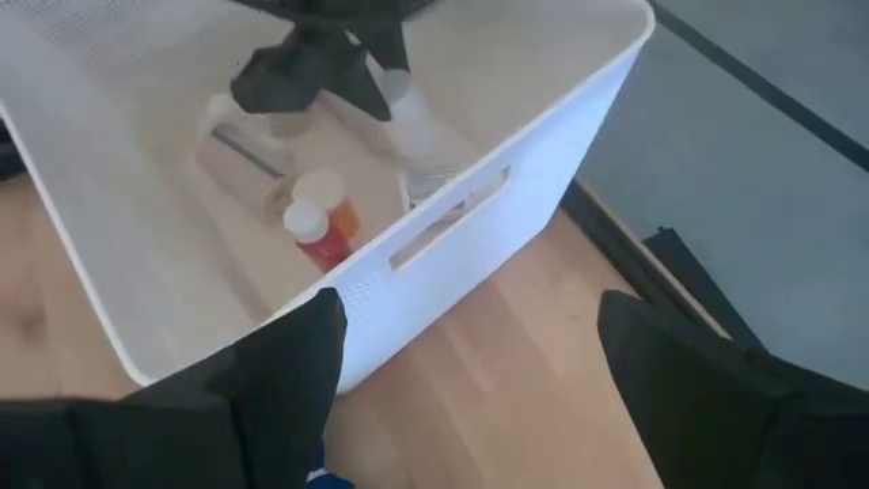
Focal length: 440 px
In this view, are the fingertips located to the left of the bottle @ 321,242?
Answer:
no
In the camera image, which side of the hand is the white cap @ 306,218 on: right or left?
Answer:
left
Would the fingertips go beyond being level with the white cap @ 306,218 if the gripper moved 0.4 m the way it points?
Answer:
yes
